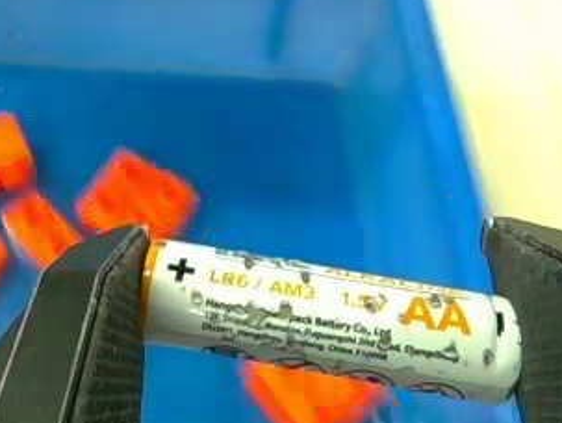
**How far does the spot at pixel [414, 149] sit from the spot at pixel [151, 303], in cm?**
16.6 cm

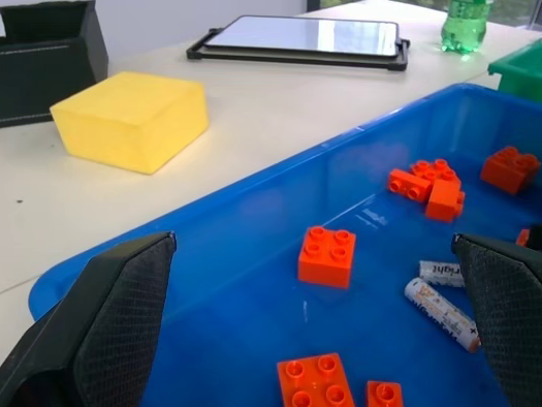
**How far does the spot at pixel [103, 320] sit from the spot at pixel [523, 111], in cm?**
34.7 cm

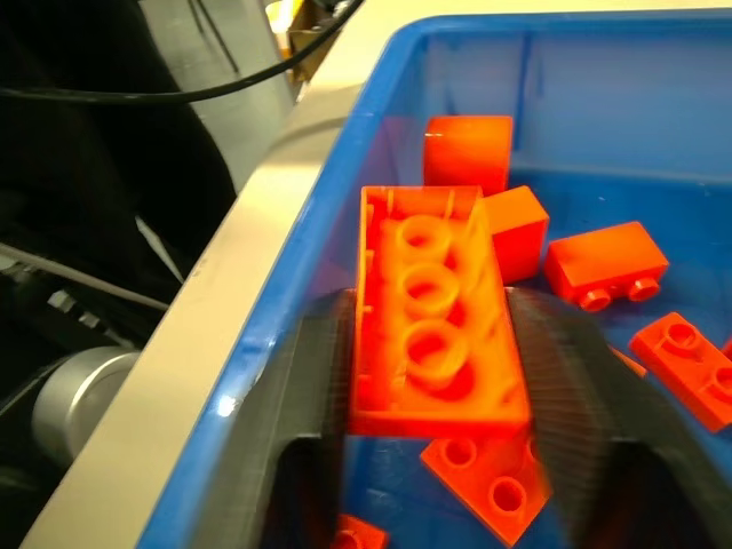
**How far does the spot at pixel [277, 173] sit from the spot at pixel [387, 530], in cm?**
18.6 cm

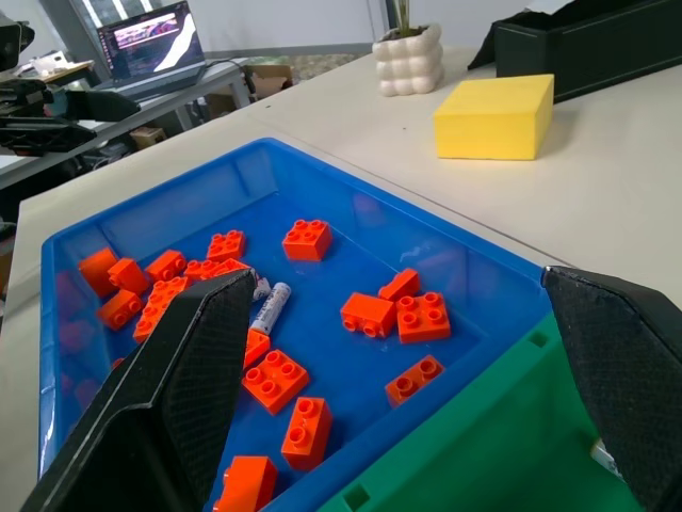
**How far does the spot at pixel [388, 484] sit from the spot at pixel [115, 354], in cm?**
25.6 cm

